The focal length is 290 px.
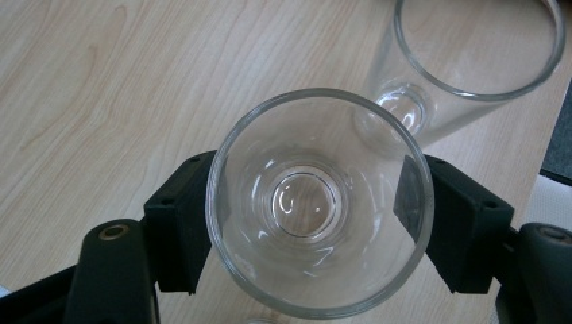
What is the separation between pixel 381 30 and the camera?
233 millimetres

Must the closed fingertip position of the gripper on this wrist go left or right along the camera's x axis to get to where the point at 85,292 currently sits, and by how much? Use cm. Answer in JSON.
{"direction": "left", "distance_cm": 4.6}

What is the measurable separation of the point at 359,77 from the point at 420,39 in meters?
0.05

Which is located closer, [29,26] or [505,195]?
[505,195]

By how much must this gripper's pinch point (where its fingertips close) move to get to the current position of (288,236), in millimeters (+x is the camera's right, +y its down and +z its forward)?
(-8, 38, 66)

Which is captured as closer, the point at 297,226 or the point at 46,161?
the point at 297,226

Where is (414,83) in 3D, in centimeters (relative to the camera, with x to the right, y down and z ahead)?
(5.2, -3.2, 11.7)

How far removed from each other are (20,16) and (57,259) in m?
0.21

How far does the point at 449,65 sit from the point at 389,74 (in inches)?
4.48

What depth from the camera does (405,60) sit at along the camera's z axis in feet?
0.37

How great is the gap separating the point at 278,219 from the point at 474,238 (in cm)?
12.2

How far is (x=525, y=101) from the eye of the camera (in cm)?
21.6

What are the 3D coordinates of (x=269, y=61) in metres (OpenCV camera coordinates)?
(-0.013, -0.079, 0.230)

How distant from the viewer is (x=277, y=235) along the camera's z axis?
17.8 cm

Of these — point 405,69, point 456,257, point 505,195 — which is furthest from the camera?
point 505,195

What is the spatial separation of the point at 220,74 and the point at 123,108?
0.08 metres

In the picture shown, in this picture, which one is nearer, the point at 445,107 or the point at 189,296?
the point at 445,107

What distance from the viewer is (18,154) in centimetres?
22.2

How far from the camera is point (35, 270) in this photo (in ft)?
0.67

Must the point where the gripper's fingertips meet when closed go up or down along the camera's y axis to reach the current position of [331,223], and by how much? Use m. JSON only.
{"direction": "down", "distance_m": 0.029}

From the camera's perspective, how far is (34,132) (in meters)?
0.23

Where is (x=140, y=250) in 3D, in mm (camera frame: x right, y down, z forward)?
(-32, 19, 64)

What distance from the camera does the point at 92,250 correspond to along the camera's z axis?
63mm

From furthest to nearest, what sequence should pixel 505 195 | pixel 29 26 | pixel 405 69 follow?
pixel 29 26, pixel 505 195, pixel 405 69

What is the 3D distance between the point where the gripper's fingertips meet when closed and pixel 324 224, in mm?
74

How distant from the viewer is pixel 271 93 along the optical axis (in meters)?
0.23

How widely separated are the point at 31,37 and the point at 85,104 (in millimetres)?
81
